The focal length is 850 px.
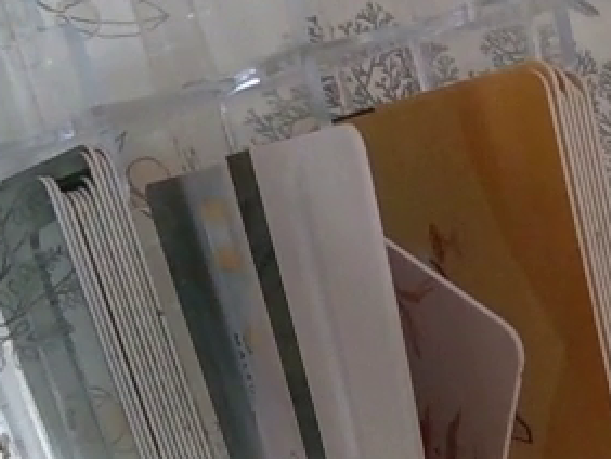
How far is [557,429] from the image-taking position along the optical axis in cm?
11.7

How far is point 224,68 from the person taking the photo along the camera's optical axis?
18.8 centimetres

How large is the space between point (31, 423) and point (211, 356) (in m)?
0.070

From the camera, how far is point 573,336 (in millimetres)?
110

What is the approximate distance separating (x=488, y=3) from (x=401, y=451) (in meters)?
0.153

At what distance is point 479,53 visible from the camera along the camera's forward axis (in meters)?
0.207

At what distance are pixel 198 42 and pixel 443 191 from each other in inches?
3.18

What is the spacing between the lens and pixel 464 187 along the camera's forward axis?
12.2cm

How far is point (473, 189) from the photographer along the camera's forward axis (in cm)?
12.0

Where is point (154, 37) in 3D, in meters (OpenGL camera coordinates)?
(-0.030, 0.039, -0.183)

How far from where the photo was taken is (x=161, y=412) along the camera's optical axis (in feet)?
0.374

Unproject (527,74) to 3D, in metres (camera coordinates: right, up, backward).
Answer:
(0.028, 0.020, -0.107)

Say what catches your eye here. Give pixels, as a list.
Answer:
- white card [321,360]

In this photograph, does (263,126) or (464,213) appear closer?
(464,213)

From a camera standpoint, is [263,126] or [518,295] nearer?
[518,295]

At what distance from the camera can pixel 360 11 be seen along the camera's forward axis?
197 millimetres
